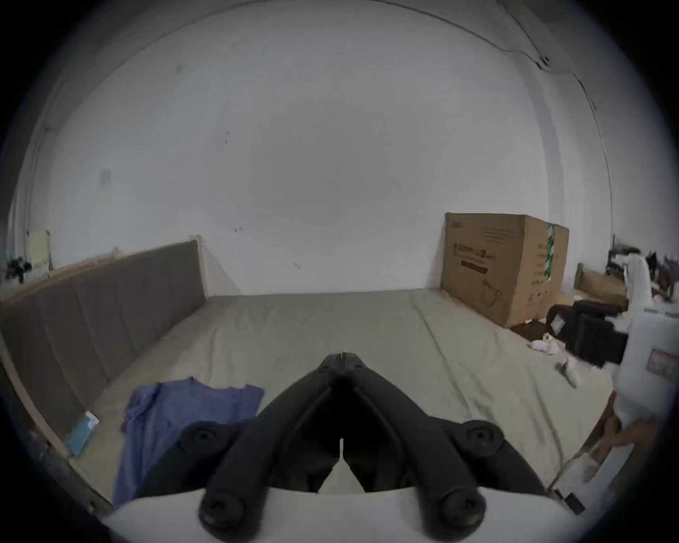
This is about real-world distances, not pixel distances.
straight-line distance pixel [373, 182] to pixel [249, 211]:
70.2cm
depth of pixel [404, 156]:
100.6cm
pixel [189, 149] camera depth:
85.6cm
pixel [249, 211] camera range:
100.5cm
estimated depth of pixel [373, 182]:
103.4cm
pixel [228, 130] to pixel [189, 149] dist:
28.3cm
estimated depth of pixel [243, 200]:
98.6cm
viewer distance to pixel [228, 130]:
86.7cm
